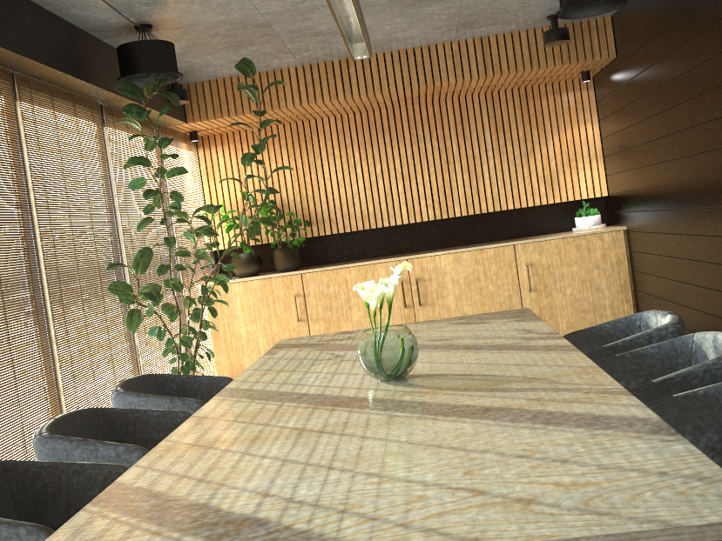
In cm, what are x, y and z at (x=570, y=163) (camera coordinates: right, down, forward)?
(252, -128, 927)

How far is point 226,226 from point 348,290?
6.08 ft

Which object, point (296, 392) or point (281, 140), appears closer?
point (296, 392)

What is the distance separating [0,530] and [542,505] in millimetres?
1797

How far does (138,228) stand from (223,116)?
2.31 metres

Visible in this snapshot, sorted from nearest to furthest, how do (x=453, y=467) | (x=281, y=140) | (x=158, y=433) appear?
1. (x=453, y=467)
2. (x=158, y=433)
3. (x=281, y=140)

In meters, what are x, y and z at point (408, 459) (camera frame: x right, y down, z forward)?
(0.15, 0.59, 2.42)

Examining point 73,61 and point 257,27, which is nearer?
point 73,61

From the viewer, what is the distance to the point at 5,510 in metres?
3.15

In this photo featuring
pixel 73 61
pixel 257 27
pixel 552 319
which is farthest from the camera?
pixel 552 319

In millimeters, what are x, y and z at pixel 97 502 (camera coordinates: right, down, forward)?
(-820, 723, 2427)

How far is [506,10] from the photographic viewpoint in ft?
23.4

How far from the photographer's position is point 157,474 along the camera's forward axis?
2.64m

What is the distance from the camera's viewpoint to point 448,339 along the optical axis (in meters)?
4.64

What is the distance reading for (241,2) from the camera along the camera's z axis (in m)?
5.82

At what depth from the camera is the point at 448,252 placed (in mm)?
8793

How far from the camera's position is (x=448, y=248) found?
372 inches

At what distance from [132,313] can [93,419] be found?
2.58m

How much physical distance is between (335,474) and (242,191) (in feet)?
23.8

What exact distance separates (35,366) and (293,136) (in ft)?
16.7

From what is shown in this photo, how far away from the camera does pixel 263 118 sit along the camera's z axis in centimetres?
880

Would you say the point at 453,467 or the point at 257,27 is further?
the point at 257,27

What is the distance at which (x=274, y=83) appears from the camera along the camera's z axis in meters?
6.86
